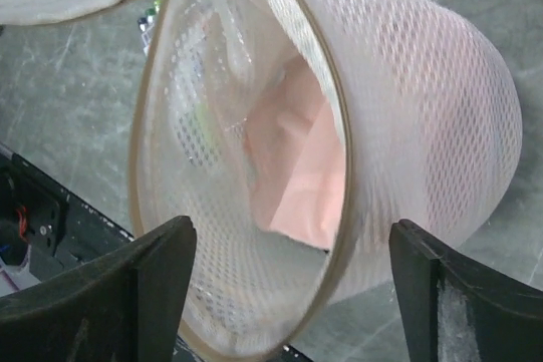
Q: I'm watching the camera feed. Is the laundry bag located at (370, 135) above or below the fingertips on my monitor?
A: Above.
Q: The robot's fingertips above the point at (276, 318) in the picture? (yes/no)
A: Yes.
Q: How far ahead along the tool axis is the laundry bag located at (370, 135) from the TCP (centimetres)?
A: 0.8 cm.
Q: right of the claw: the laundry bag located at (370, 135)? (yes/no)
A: Yes.
